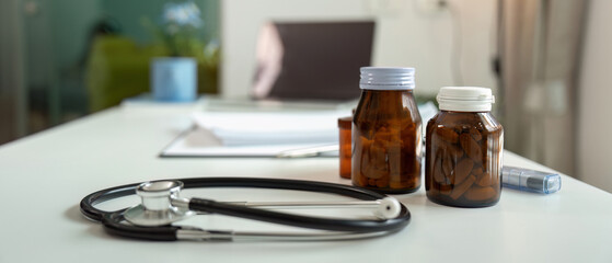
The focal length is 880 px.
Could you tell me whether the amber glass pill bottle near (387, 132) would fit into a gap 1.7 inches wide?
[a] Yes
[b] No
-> b
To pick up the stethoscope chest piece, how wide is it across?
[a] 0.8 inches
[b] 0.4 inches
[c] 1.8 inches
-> c
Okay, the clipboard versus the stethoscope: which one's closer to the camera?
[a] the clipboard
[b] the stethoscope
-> b
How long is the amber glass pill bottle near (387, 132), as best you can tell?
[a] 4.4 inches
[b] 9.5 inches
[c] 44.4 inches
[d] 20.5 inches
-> a
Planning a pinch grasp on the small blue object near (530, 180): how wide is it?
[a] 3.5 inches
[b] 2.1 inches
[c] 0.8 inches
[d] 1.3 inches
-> c
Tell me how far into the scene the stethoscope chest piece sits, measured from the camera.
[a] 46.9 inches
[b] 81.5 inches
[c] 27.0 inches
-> c
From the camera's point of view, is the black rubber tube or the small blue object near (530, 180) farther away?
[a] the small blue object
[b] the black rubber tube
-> a
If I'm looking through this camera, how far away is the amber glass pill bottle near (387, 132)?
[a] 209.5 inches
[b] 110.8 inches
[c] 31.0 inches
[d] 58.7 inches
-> c
